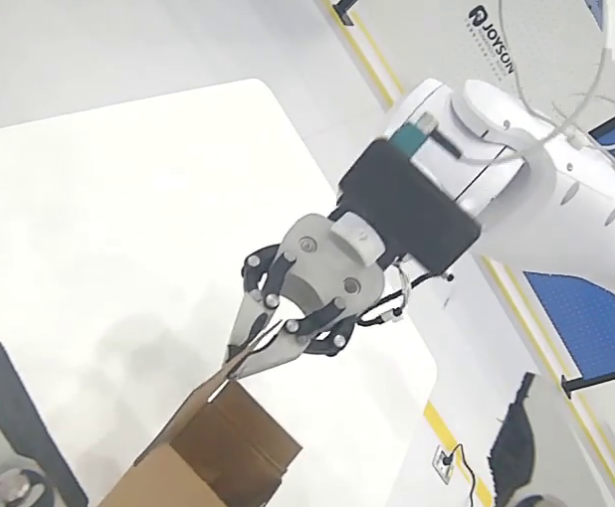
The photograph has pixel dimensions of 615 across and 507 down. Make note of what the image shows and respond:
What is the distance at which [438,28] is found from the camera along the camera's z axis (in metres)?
2.982

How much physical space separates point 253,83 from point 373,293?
59.0 cm

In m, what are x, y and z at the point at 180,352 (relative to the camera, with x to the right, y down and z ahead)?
(-0.127, 0.097, 0.464)

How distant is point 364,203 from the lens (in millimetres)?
239

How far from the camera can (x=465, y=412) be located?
84.14 inches

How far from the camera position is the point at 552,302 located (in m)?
3.147

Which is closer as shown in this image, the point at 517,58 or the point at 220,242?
the point at 220,242

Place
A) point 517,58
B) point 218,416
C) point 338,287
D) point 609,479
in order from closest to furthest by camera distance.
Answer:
point 338,287 < point 218,416 < point 517,58 < point 609,479

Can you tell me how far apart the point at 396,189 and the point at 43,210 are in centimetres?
33.9

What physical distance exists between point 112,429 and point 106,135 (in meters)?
0.315

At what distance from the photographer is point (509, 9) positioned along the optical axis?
2.790 metres

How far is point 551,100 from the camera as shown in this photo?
9.298 feet

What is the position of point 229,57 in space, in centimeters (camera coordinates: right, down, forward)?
(-31.0, -76.2, 204.3)

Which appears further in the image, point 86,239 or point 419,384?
point 419,384

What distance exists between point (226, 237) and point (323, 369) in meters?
0.213

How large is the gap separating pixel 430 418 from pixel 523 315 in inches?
65.43

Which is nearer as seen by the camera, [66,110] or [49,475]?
[49,475]

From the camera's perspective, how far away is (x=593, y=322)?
3.068 m

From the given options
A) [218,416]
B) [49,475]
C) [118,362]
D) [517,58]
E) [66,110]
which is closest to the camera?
[49,475]

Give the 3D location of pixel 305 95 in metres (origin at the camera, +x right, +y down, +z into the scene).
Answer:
(-0.014, -0.710, 2.373)

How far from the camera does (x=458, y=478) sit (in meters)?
1.843

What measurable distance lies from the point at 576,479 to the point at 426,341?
2174 mm

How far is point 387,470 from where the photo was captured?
0.629 m
